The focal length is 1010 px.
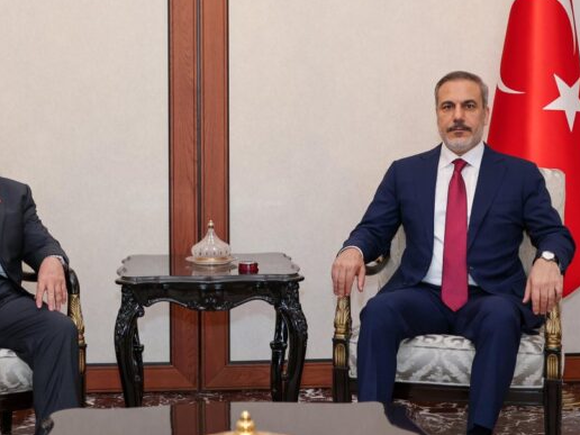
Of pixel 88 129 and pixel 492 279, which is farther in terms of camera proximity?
pixel 88 129

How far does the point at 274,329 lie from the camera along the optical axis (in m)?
4.58

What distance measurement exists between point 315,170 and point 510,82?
0.94 meters

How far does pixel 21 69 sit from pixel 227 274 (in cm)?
153

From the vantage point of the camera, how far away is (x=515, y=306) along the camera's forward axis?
3.34 m

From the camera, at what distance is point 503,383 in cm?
322

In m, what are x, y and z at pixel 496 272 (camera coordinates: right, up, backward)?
(0.70, -0.19, -3.54)

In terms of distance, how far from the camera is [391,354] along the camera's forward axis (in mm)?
3292

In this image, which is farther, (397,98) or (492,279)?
(397,98)

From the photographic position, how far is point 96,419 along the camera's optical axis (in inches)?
97.2

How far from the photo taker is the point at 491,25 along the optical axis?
15.4 ft

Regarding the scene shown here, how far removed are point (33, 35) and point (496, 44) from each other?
213cm

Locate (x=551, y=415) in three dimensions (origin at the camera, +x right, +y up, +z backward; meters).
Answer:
(0.82, -0.62, -3.31)

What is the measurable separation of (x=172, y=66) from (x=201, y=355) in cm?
132

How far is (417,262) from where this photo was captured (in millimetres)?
3602

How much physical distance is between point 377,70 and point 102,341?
69.4 inches

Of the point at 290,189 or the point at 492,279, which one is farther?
the point at 290,189

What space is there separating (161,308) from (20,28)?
1.42 metres

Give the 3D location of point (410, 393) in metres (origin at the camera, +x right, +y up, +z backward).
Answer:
(0.39, -0.57, -3.33)

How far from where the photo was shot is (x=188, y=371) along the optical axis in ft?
15.2

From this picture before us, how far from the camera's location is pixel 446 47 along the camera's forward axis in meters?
4.67
